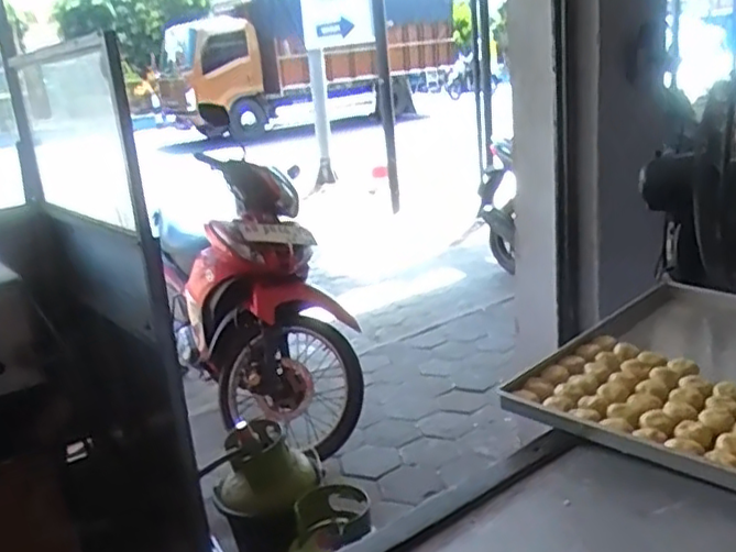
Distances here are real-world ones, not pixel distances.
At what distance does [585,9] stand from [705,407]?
993mm

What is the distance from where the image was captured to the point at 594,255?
174.1 centimetres

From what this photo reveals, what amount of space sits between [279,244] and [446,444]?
0.879m

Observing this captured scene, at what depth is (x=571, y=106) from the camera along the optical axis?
1.633 m

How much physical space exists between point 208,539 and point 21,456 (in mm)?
531

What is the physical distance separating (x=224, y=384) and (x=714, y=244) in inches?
64.86

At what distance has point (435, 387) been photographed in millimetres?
2723

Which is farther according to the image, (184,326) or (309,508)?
(184,326)

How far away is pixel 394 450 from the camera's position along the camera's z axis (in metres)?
2.375

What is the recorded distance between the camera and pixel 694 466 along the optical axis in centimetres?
77.7

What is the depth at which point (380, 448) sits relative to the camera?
2.396 metres

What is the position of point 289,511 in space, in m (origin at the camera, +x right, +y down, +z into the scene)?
(-0.189, 0.570, 1.714)

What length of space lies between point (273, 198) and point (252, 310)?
15.69 inches

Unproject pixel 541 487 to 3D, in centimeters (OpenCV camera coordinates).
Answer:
(19.3, 23.5, 79.5)

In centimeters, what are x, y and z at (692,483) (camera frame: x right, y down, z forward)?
(34.4, 22.0, 76.2)

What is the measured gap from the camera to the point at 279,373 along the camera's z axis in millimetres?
2293

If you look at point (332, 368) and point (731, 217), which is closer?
point (731, 217)

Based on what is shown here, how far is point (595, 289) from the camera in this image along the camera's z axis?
5.867 ft

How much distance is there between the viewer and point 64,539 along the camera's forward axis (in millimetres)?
1675

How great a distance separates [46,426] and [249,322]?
0.886 m

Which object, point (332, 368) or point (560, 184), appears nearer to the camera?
point (560, 184)

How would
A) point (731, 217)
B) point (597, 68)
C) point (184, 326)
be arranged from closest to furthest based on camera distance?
point (731, 217) < point (597, 68) < point (184, 326)

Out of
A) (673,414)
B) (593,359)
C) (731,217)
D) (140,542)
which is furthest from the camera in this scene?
(140,542)
